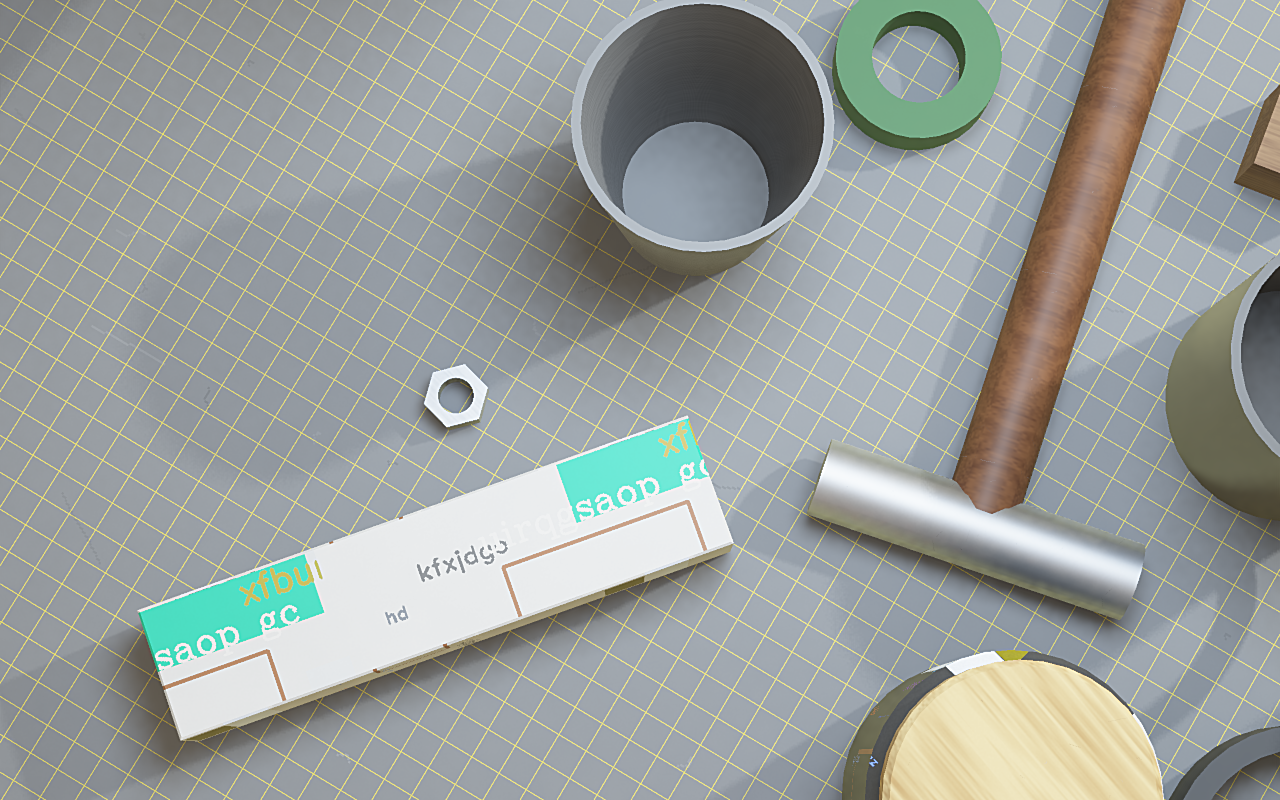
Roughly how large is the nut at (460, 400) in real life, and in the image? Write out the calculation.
Physical size: about 2.3 cm
Endpoints: (433, 373), (480, 421)
Apparent size = sqrt((480 - 433)^2 + (421 - 373)^2) = 67 px
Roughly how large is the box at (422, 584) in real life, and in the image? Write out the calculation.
Physical size: about 19.0 cm
Endpoints: (160, 678), (711, 482)
Apparent size = sqrt((711 - 160)^2 + (678 - 482)^2) = 585 px
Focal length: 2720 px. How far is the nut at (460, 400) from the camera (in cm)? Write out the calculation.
Depth = focal length * physical size / apparent size = 2720 * 2.3 / 67 = 93.4 cm
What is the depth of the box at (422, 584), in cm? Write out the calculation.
Depth = focal length * physical size / apparent size = 2720 * 19.0 / 585 = 88.3 cm
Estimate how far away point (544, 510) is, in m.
0.889
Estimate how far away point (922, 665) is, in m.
0.920
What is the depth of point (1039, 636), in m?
0.922
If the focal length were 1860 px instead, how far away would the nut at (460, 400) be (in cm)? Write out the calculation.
Depth = focal length * physical size / apparent size = 1860 * 2.3 / 67 = 63.9 cm
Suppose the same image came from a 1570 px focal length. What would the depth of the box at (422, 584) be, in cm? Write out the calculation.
Depth = focal length * physical size / apparent size = 1570 * 19.0 / 585 = 51.0 cm
